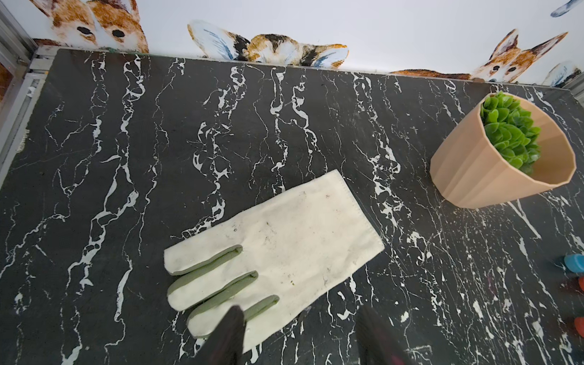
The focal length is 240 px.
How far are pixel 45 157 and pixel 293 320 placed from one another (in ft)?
1.19

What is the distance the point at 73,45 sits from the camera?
1.362 ft

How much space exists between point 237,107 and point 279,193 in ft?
0.52

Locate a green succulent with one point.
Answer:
[511, 134]

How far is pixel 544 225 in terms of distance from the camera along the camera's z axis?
1.287 feet

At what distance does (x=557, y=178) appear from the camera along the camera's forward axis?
28.5 cm

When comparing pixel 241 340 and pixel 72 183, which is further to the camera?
pixel 72 183

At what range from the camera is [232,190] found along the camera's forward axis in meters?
0.34

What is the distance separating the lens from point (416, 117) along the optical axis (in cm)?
45.5

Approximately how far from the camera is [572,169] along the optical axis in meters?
0.28

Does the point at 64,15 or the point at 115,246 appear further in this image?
the point at 64,15

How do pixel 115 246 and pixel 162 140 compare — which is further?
pixel 162 140

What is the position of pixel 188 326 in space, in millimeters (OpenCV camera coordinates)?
(-105, 138, 250)

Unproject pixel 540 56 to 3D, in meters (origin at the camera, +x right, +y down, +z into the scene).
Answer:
(0.574, -0.272, 0.526)

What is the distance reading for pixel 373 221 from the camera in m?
0.35

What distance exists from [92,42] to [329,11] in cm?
39.9

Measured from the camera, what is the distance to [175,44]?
1.420 feet

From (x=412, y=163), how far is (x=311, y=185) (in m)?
0.19
